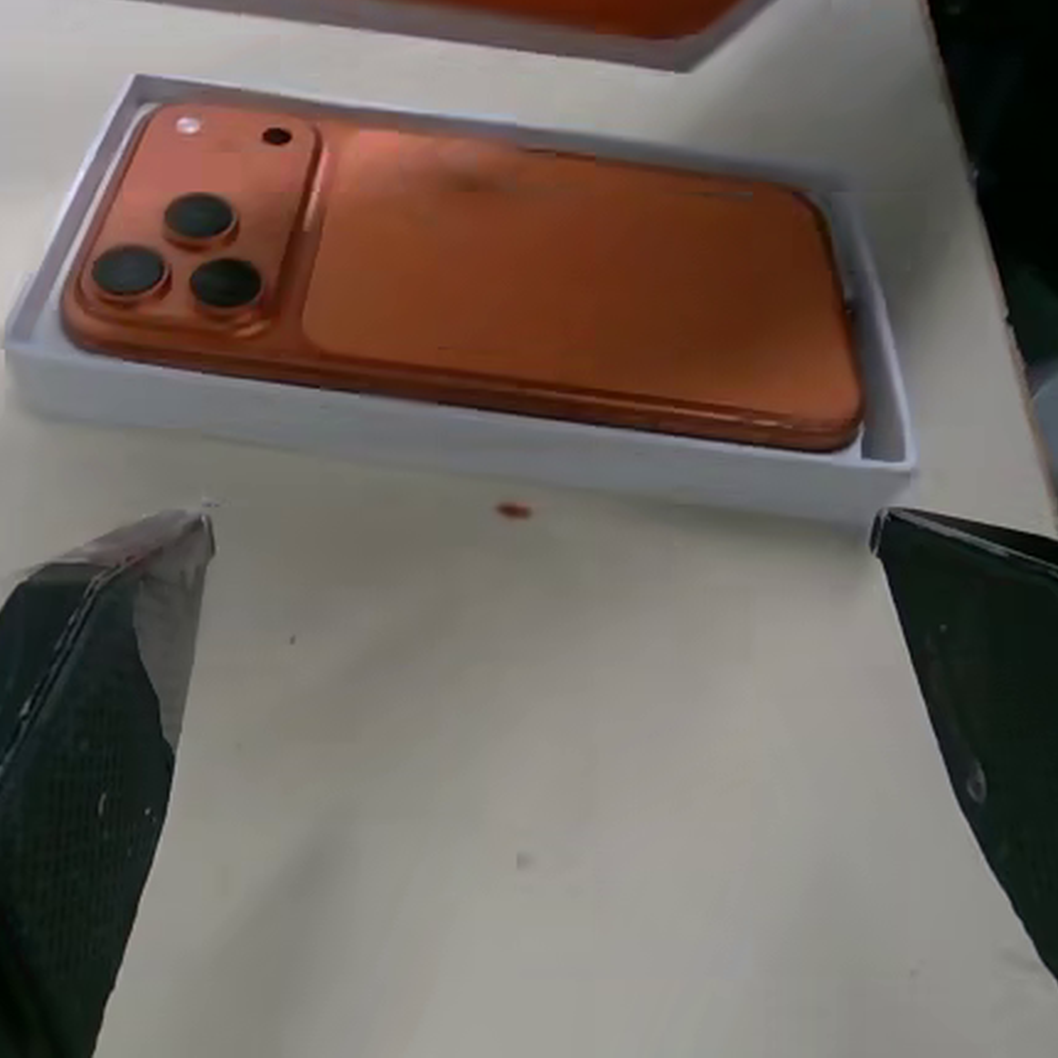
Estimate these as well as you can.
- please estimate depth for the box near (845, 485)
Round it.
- The depth is 20 cm.
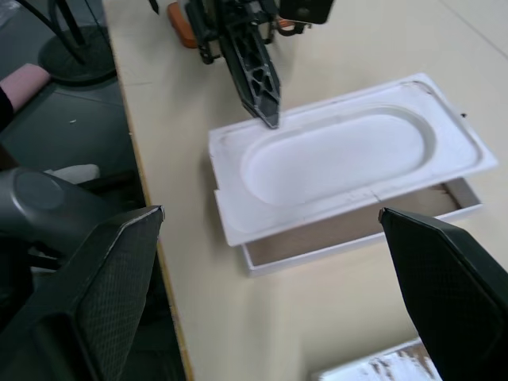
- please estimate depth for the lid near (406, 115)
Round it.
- The depth is 22 cm.
